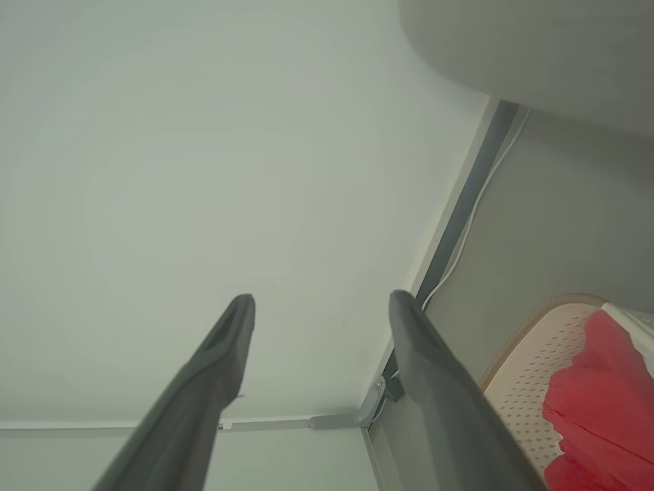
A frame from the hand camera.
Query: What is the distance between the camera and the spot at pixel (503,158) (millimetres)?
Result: Approximately 688 millimetres
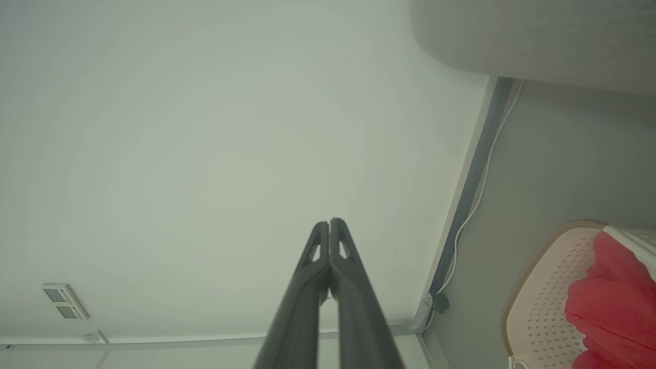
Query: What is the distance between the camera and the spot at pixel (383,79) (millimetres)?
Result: Approximately 586 millimetres
